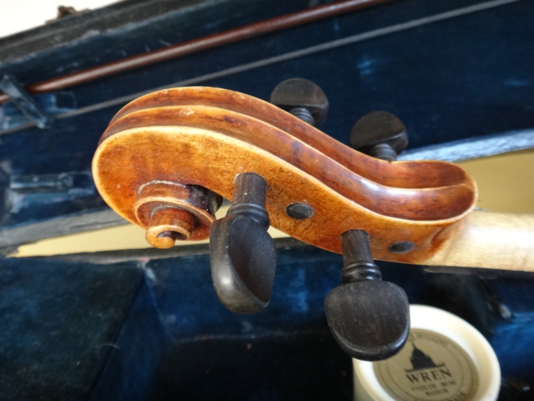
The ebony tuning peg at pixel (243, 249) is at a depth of 11.8 centimeters.
